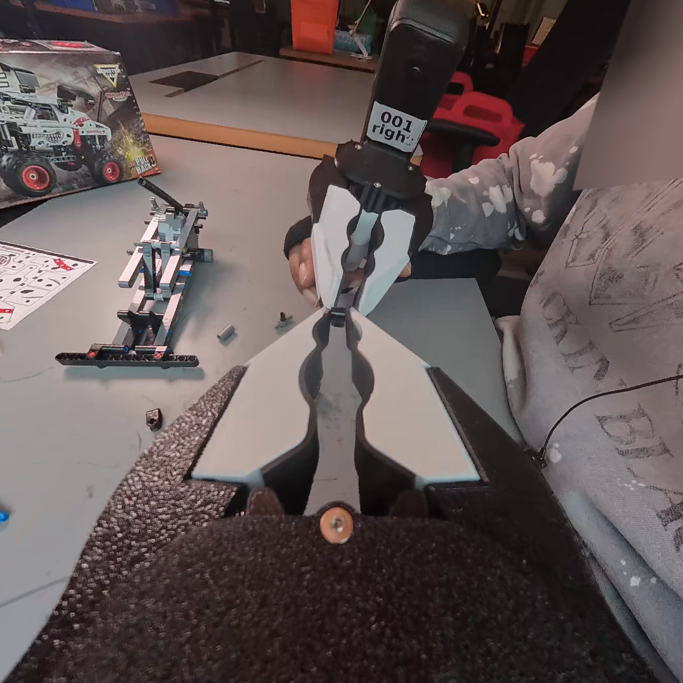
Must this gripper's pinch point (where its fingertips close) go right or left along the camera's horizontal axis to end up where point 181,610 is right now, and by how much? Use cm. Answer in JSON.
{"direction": "left", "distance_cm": 2.3}

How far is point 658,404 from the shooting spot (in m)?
0.171

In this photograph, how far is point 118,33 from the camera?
7.175 ft

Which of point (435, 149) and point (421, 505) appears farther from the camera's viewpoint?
point (435, 149)

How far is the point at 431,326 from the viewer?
0.308m

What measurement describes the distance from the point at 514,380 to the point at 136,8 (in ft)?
12.169

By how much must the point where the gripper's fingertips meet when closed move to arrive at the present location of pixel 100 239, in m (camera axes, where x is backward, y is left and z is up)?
(-0.190, 0.289, 0.108)

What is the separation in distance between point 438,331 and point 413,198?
142mm

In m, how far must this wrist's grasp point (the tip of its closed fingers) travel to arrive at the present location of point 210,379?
0.145

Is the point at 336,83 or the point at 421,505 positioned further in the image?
the point at 336,83

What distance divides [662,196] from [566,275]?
0.242 feet

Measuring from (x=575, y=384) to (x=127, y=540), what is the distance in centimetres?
27.4

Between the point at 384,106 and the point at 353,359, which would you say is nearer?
the point at 353,359

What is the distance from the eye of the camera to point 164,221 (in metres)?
0.288

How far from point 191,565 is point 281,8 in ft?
13.615

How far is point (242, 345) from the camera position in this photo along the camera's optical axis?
0.865 ft

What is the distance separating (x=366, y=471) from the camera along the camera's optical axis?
0.249 feet

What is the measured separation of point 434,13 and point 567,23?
1223mm

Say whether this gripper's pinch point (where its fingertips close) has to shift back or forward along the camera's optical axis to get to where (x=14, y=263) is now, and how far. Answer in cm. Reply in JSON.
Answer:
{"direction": "forward", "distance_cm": 14.6}

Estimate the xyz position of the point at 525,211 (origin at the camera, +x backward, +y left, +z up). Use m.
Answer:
(-0.355, -0.228, 0.161)

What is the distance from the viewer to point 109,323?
0.263 m

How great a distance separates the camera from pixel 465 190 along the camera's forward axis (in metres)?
0.347

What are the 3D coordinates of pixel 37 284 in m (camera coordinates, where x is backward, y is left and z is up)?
(-0.286, 0.303, 0.057)

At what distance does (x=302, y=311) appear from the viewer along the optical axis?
0.302 metres

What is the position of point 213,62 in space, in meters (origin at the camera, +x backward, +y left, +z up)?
(-1.059, 0.472, 1.031)

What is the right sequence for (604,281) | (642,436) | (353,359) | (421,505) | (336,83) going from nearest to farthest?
(421,505)
(353,359)
(642,436)
(604,281)
(336,83)

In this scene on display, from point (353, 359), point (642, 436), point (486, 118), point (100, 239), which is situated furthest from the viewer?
point (486, 118)
